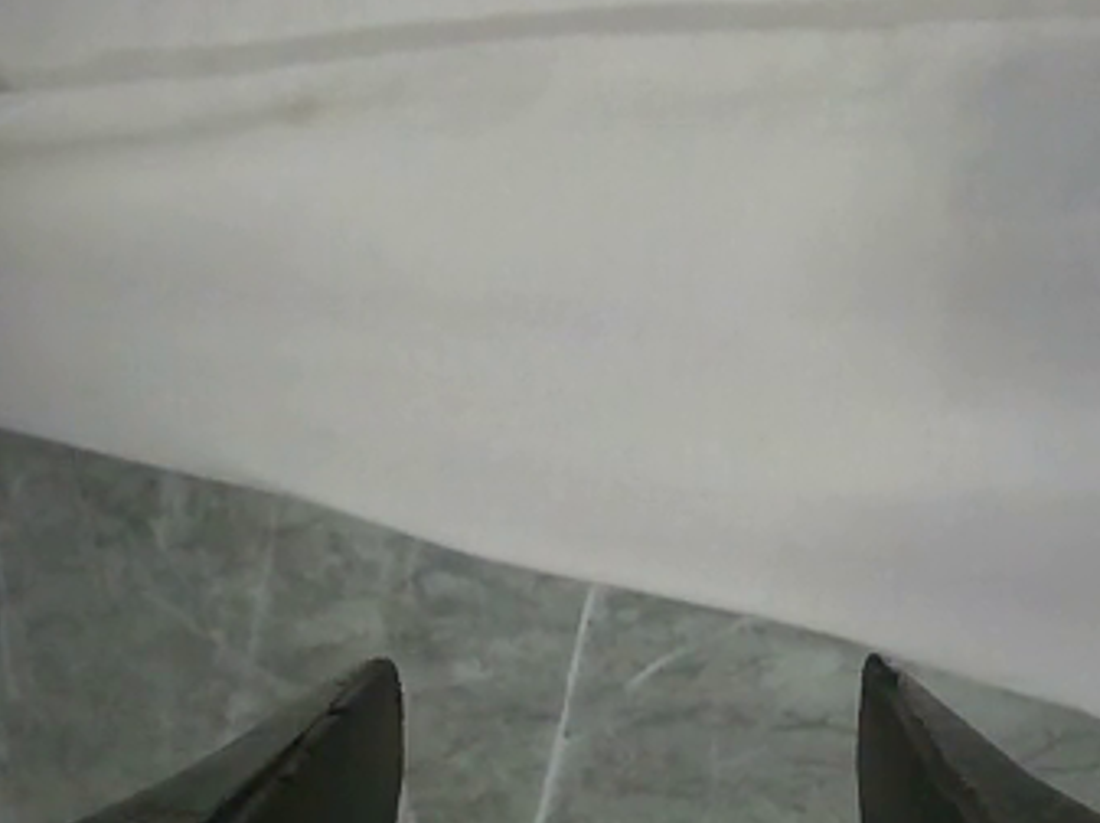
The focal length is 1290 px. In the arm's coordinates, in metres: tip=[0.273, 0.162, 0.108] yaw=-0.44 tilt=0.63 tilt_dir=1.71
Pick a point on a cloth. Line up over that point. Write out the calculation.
Cloth: at (1059, 230)
Spot straight below the gripper: (842, 465)
Gap right in the image: about 0.034 m
Gap up in the image: about 0.043 m
Image right, in the arm's axes = (cos(yaw), sin(yaw)) = (cos(-0.44), sin(-0.44)) = (0.905, -0.426)
Image up, in the arm's axes = (-sin(yaw), cos(yaw)) = (0.426, 0.905)
Move = gap right * image right + gap up * image up = 0.034 * (0.905, -0.426) + 0.043 * (0.426, 0.905) = (0.049, 0.024) m
Goal = tip + move = (0.273, 0.162) + (0.049, 0.024) = (0.322, 0.186) m
Length of the move = sqrt(0.049^2 + 0.024^2) = 0.055 m
Lined up already (within 0.02 m)? 0.055 >= 0.02, so no
